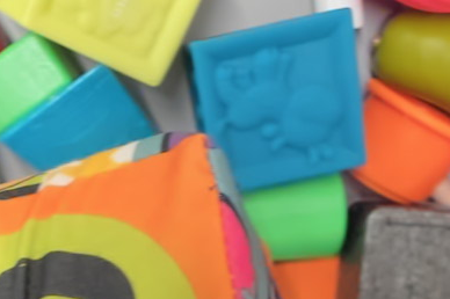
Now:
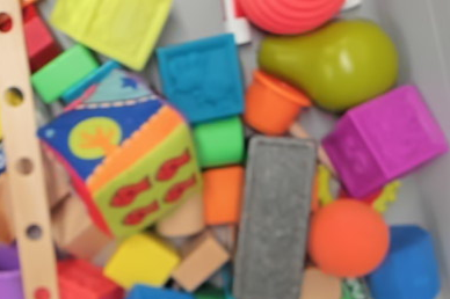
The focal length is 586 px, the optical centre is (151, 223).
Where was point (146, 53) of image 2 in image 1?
[170, 53]
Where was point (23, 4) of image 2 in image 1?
out of view
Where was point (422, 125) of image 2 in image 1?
out of view
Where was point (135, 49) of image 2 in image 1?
[147, 42]
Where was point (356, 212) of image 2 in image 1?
out of view
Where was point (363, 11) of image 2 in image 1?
out of view
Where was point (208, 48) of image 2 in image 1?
[295, 39]
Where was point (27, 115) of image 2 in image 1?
out of view
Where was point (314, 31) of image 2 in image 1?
out of view
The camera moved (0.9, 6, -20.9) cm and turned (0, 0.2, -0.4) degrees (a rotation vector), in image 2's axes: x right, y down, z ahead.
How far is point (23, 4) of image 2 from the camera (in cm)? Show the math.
In image 1: out of view, so can't triangulate
Depth ≈ 43.0 cm
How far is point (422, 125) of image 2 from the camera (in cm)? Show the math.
In image 1: out of view, so can't triangulate
Depth ≈ 42.6 cm
